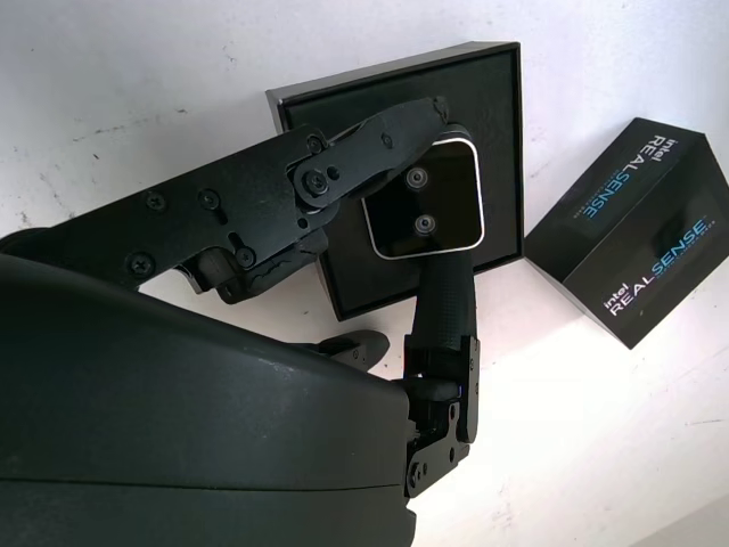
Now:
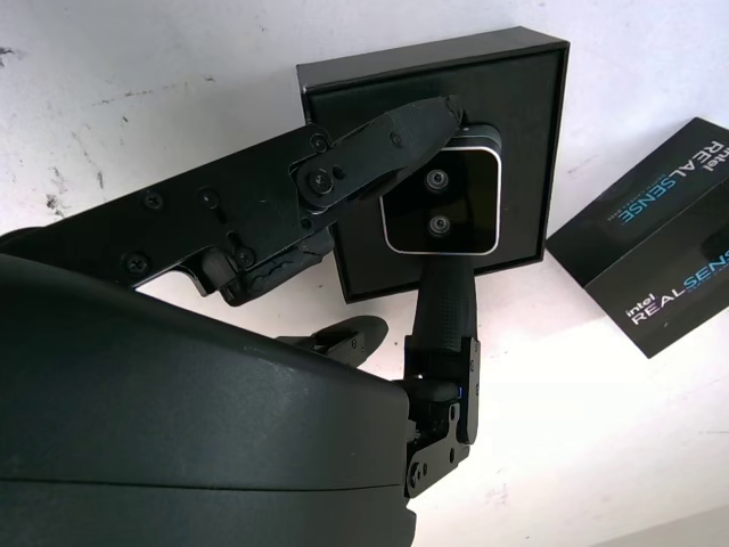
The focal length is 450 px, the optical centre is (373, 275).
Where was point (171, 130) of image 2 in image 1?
[144, 164]
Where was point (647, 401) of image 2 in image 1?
[632, 398]
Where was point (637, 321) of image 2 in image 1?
[615, 312]
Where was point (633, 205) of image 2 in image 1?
[595, 201]
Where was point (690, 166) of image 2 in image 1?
[640, 160]
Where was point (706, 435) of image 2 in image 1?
[691, 427]
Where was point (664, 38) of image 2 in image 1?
[598, 47]
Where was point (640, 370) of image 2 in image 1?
[622, 366]
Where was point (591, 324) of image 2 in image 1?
[571, 325]
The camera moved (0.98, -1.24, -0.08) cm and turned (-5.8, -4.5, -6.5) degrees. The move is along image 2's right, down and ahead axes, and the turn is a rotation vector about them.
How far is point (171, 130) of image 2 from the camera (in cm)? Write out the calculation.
Match in image 1: (144, 164)
Lens distortion: small
Corrected for the turn = (144, 164) rotated by (5.8, 4.5, 6.5) degrees = (196, 96)
Disparity in y = 96 - 130 = -34 px
Pixels from centre = 96 - 275 = -179 px
Depth = (focal length * move down - pixels from centre * move ahead) / disparity = (450 * (-1.24) - (-179) * (-0.08)) / (-34) = (-558 - 14.32) / (-34) = -572.32 / (-34) = 16.8 cm
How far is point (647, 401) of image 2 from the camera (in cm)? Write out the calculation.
Match in image 1: (632, 398)
Lens distortion: small
Corrected for the turn = (632, 398) rotated by (5.8, 4.5, 6.5) degrees = (660, 386)
Disparity in y = 386 - 401 = -15 px
Pixels from centre = 386 - 275 = 111 px
Depth = (focal length * move down - pixels from centre * move ahead) / disparity = (450 * (-1.24) - 111 * (-0.08)) / (-15) = (-558 - (-8.88)) / (-15) = -549.12 / (-15) = 36.6 cm
